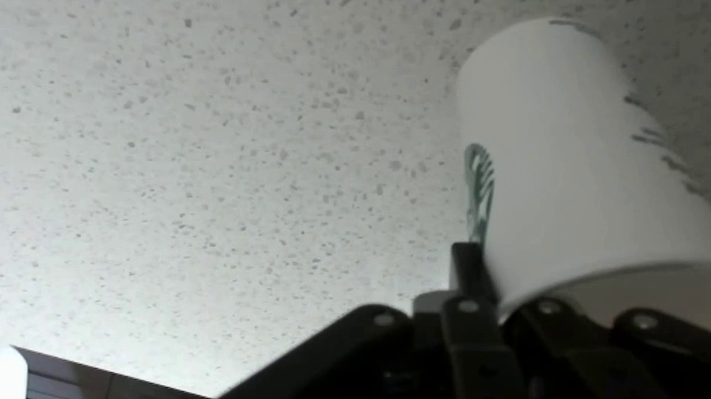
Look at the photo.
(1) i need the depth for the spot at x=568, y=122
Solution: Somewhere near 0.152 m.
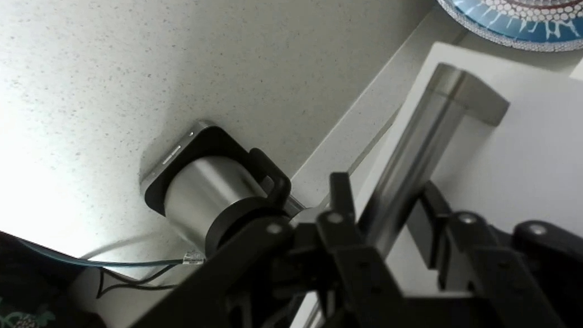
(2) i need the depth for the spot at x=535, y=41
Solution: Somewhere near 0.694 m.
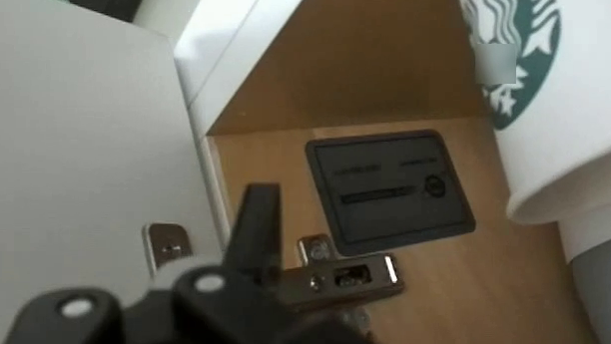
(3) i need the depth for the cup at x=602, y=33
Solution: Somewhere near 0.171 m.
